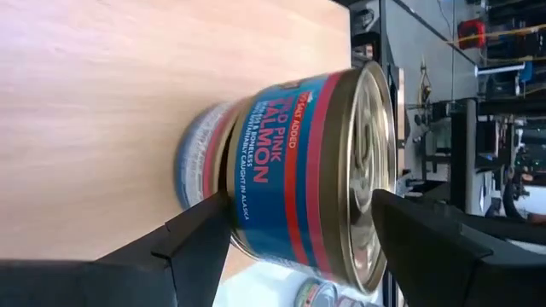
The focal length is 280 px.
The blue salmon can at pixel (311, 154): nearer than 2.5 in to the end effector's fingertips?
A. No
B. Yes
B. Yes
